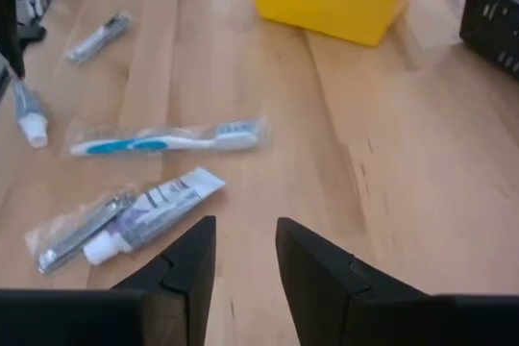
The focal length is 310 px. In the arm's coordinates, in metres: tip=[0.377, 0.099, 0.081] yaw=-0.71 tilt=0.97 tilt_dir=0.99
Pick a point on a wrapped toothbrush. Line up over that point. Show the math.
Wrapped toothbrush: at (168, 139)
Spot straight below the gripper: (269, 293)
Gap right in the picture ≈ -0.070 m
Gap up in the picture ≈ 0.119 m
Picture right, in the arm's axes = (cos(yaw), sin(yaw)) = (cos(-0.71), sin(-0.71)) = (0.758, -0.652)
Picture up, in the arm's axes = (-sin(yaw), cos(yaw)) = (0.652, 0.758)
Move = gap right · picture right + gap up · picture up = -0.070 · (0.758, -0.652) + 0.119 · (0.652, 0.758) = (0.025, 0.136) m
Target = tip + move = (0.377, 0.099) + (0.025, 0.136) = (0.402, 0.235) m
Distance to move = √(0.025² + 0.136²) = 0.138 m
Lined up already (within 0.02 m)? 0.138 ≥ 0.02, so no
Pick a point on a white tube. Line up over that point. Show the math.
White tube: at (153, 208)
Spot straight below the gripper: (269, 293)
Gap right in the picture ≈ -0.072 m
Gap up in the picture ≈ 0.054 m
Picture right, in the arm's axes = (cos(yaw), sin(yaw)) = (cos(-0.71), sin(-0.71)) = (0.758, -0.652)
Picture up, in the arm's axes = (-sin(yaw), cos(yaw)) = (0.652, 0.758)
Move = gap right · picture right + gap up · picture up = -0.072 · (0.758, -0.652) + 0.054 · (0.652, 0.758) = (-0.019, 0.088) m
Target = tip + move = (0.377, 0.099) + (-0.019, 0.088) = (0.358, 0.187) m
Distance to move = √((-0.019)² + 0.088²) = 0.090 m
Lined up already (within 0.02 m)? 0.090 ≥ 0.02, so no
